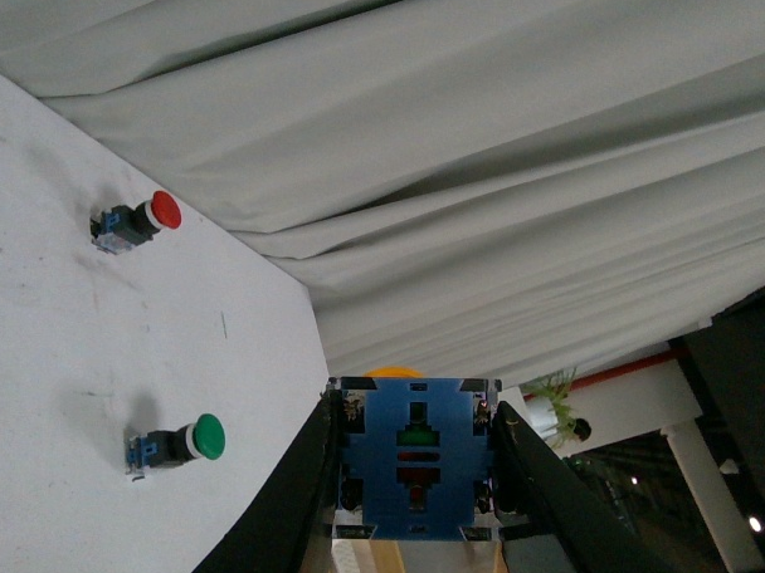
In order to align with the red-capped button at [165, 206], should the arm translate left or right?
Left

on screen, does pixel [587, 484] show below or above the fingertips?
Below

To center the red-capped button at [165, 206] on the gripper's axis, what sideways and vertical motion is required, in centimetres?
16 cm left; 7 cm down

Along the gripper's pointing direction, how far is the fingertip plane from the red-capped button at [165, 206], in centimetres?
30 cm

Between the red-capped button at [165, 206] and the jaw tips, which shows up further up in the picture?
The red-capped button at [165, 206]

